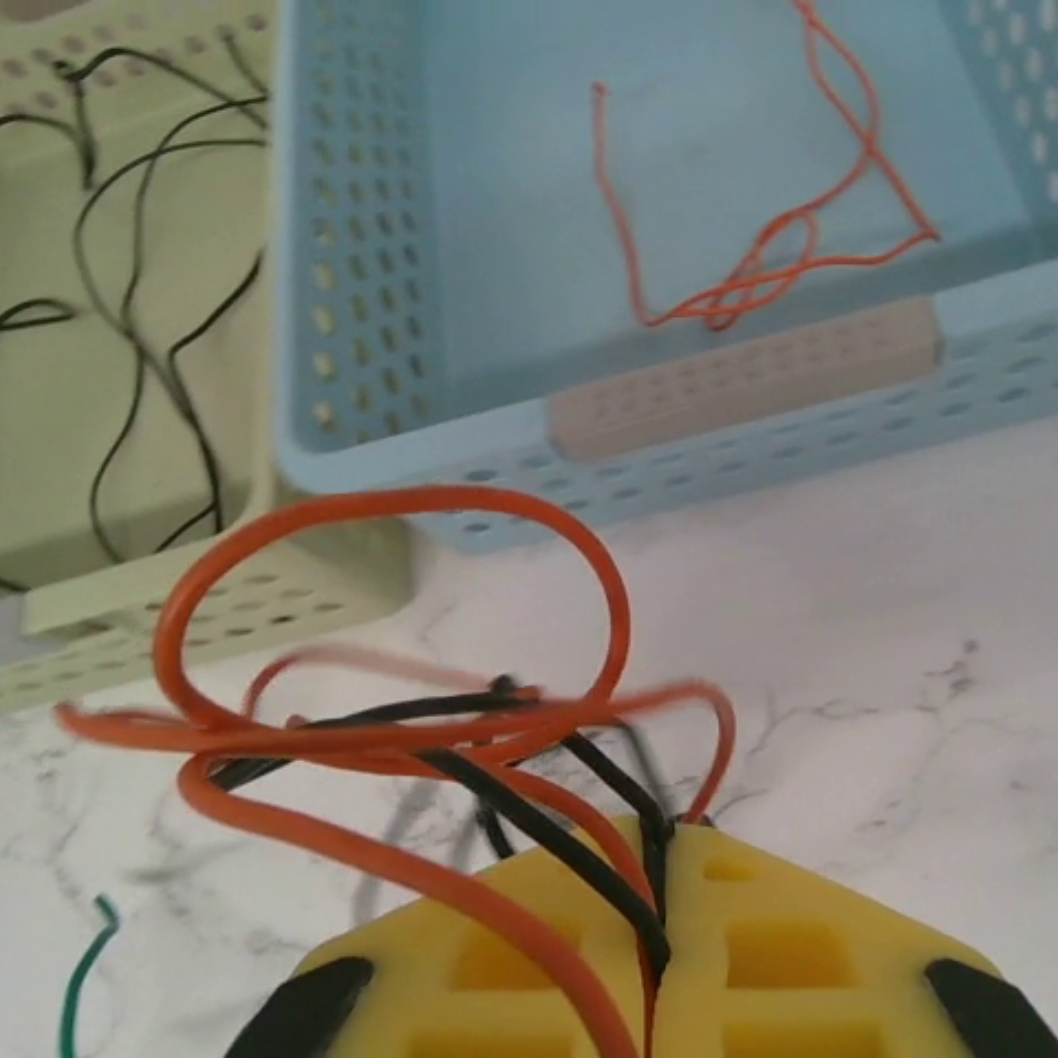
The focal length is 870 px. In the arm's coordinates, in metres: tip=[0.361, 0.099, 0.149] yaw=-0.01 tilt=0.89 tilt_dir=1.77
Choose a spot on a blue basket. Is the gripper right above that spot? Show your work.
Blue basket: at (737, 397)
Going straight down, the gripper lands at: (794, 894)
Gap right in the image: about 0.003 m
Gap up in the image: about 0.090 m
Image right, in the arm's axes = (cos(yaw), sin(yaw)) = (cos(-0.01), sin(-0.01)) = (1.000, -0.010)
Image up, in the arm's axes = (-sin(yaw), cos(yaw)) = (0.010, 1.000)
Move = gap right * image right + gap up * image up = 0.003 * (1.000, -0.010) + 0.090 * (0.010, 1.000) = (0.004, 0.090) m
Target = tip + move = (0.361, 0.099) + (0.004, 0.090) = (0.365, 0.189) m
Distance to move = sqrt(0.004^2 + 0.090^2) = 0.090 m
Lined up (within 0.02 m)? 0.090 >= 0.02, so no
